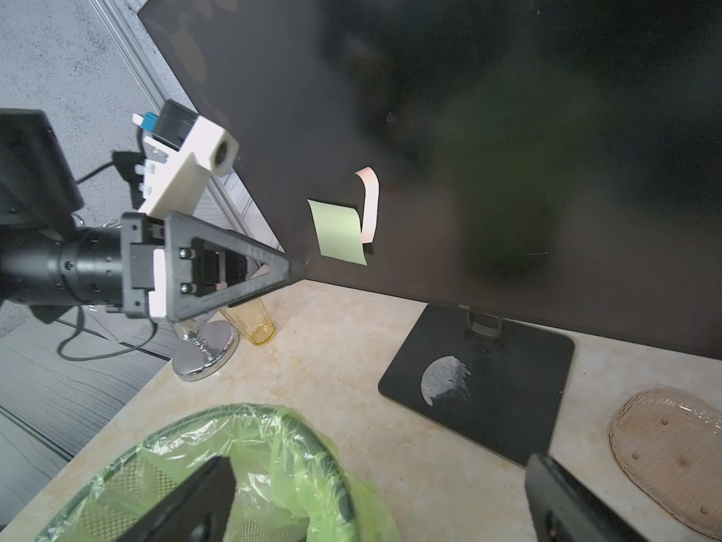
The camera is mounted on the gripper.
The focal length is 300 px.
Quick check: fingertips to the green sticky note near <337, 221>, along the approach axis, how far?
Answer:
29.4 centimetres
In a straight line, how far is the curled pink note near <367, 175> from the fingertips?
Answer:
25.1 centimetres
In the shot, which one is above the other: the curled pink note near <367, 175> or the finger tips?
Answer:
the curled pink note near <367, 175>
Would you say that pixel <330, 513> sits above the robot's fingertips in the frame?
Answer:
no
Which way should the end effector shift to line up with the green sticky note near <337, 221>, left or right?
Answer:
left
